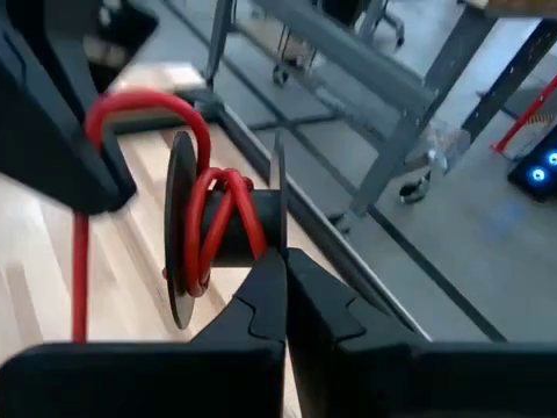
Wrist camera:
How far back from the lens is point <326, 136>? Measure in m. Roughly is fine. 2.19 meters
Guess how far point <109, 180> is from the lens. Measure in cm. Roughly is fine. 10 centimeters
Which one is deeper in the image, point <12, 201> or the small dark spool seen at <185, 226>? point <12, 201>
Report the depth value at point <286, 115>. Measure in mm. 2227 millimeters
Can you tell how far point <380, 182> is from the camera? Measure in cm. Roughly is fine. 138 centimeters
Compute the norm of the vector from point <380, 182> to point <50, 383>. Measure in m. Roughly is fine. 1.41 meters
